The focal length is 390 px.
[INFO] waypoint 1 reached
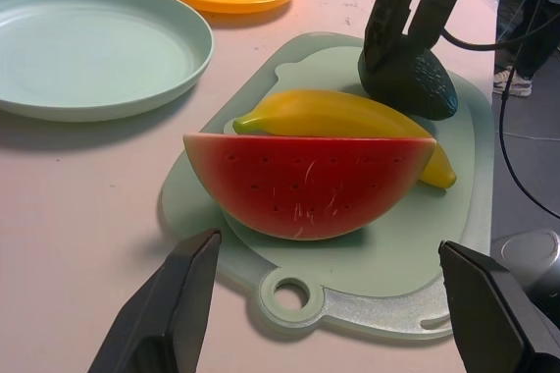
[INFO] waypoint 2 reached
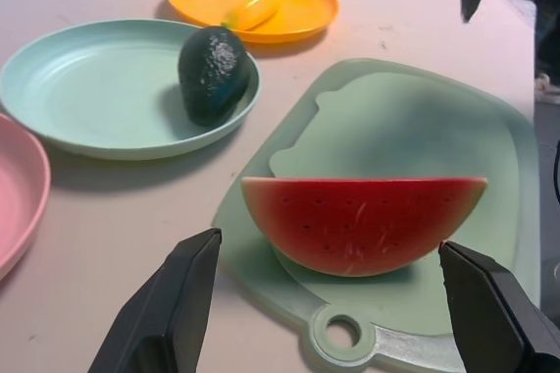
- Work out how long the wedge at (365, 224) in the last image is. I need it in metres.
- I'd say 0.116 metres.
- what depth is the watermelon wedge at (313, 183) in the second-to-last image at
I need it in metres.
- 0.205 metres from the camera.
